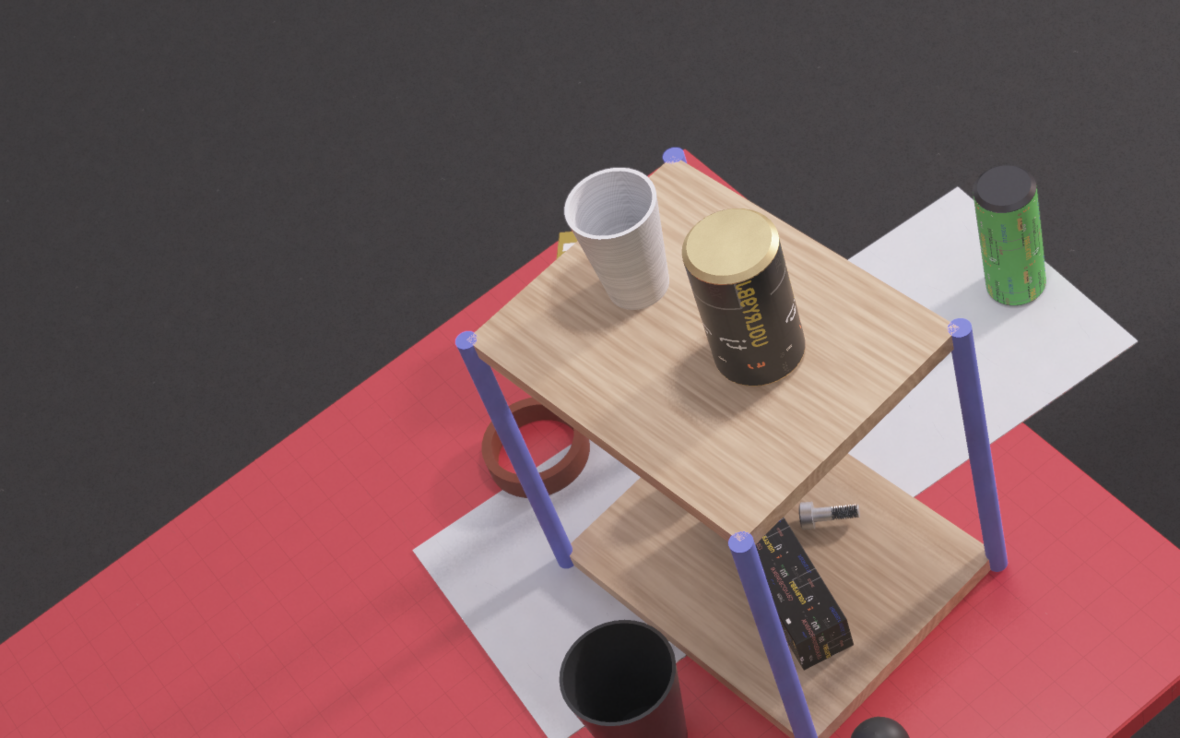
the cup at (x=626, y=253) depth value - 1.48 m
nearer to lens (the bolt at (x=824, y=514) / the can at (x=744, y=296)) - the can
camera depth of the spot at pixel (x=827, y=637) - 1.64 m
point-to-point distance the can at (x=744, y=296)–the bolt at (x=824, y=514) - 0.39 m
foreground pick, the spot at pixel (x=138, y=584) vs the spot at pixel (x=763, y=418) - the spot at pixel (x=763, y=418)
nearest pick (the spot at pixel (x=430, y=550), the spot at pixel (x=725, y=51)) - the spot at pixel (x=430, y=550)
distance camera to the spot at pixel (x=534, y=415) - 1.89 m
